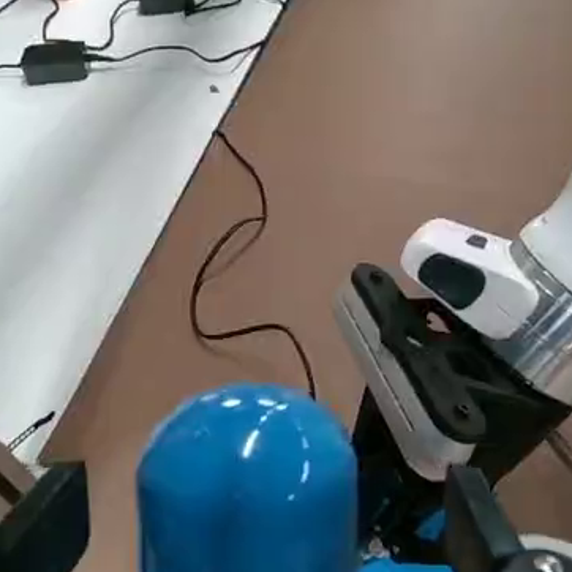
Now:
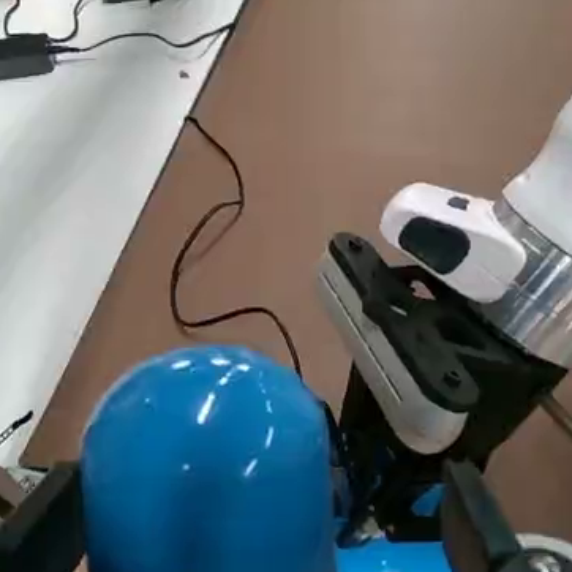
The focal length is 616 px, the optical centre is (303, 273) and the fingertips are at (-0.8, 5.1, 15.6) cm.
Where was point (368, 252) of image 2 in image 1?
[388, 283]
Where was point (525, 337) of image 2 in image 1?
[534, 374]
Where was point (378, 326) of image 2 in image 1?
[393, 355]
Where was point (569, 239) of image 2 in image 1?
out of view
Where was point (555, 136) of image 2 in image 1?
[571, 185]
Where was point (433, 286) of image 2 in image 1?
[448, 320]
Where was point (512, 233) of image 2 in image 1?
[527, 274]
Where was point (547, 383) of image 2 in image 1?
[553, 419]
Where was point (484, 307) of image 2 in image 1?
[496, 343]
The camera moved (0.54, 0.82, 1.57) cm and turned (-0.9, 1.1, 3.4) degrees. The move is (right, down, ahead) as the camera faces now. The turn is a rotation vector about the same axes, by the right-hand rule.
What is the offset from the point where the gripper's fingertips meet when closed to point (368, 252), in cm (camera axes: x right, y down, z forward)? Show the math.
Same point in image 1: (388, 283)
Lens distortion: small
With the camera's turn undone = (388, 283) rotated by (0.9, -1.1, -3.4) degrees = (376, 269)
Disparity in y = 269 - 252 = 17 px
Pixels from centre = 269 - 273 = -4 px
Depth = (focal length * move down - pixels from centre * move ahead) / disparity = (616 * 0.82 - (-4) * 1.57) / 17 = (505.12 - (-6.28)) / 17 = 511.4 / 17 = 30.1 cm
Right of the camera = (x - centre x) * depth / focal length = (368 - 303) * 30.1 / 616 = 3.2 cm
Down from the camera = (y - centre y) * depth / focal length = (252 - 273) * 30.1 / 616 = -1.0 cm
Offset = (right, down, depth) - fingertips = (3.2, -1.0, 30.1) - (-0.8, 5.1, 15.6) = (4.0, -6.1, 14.5) cm
Between the fingers? no
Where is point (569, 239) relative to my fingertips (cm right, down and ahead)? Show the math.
Same point in image 1: out of view, so can't triangulate
Depth by eye: about 26.6 cm
Right of the camera = (x - centre x) * depth / focal length = (569 - 303) * 26.6 / 616 = 11.5 cm
Down from the camera = (y - centre y) * depth / focal length = (239 - 273) * 26.6 / 616 = -1.5 cm
Offset = (right, down, depth) - fingertips = (11.5, -1.5, 26.6) - (-0.8, 5.1, 15.6) = (12.3, -6.6, 11.0) cm
Between the fingers? no
